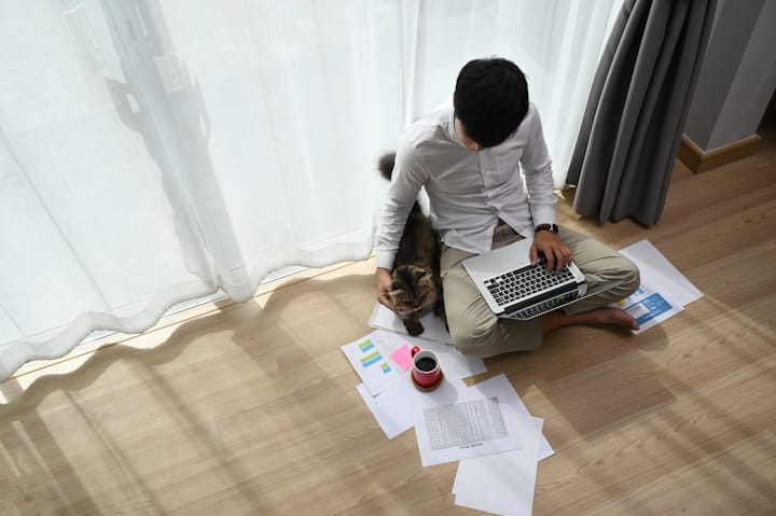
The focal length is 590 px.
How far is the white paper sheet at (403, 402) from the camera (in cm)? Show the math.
Edges: (383, 433), (463, 382)
Real size ~ 27.2 cm
Size in pixels = sqrt((463 - 383)**2 + (433 - 382)**2) = 95 px
Depth = focal length * real size / size in pixels = 590 * 27.2 / 95 = 168.9 cm
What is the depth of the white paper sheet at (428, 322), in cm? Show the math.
Edges: (371, 314), (448, 331)
Real size ~ 24.6 cm
Size in pixels = sqrt((448 - 371)**2 + (331 - 314)**2) = 79 px
Depth = focal length * real size / size in pixels = 590 * 24.6 / 79 = 183.7 cm
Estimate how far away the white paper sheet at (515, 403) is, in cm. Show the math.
Edges: (486, 379), (554, 454)
Real size ~ 29.2 cm
Size in pixels = sqrt((554 - 486)**2 + (454 - 379)**2) = 101 px
Depth = focal length * real size / size in pixels = 590 * 29.2 / 101 = 170.6 cm
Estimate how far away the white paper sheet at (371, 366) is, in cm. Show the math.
Edges: (358, 377), (411, 344)
Real size ~ 18.9 cm
Size in pixels = sqrt((411 - 358)**2 + (377 - 344)**2) = 62 px
Depth = focal length * real size / size in pixels = 590 * 18.9 / 62 = 179.9 cm
